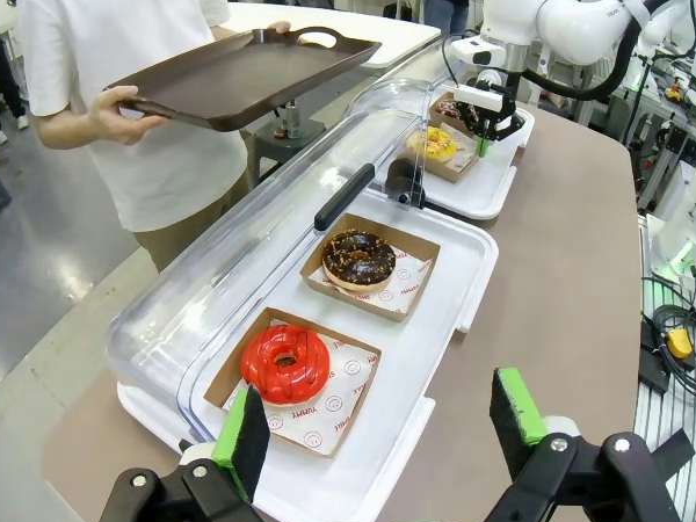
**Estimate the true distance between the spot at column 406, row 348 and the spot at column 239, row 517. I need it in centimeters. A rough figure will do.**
Approximately 41cm.

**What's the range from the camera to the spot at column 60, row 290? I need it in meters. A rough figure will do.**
Looks like 1.52m.

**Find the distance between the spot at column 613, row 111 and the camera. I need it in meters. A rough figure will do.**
Around 2.23m.

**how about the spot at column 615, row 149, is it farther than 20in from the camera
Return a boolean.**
True

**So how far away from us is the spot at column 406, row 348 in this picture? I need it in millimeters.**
Approximately 471mm.

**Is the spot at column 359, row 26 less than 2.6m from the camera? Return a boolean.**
True

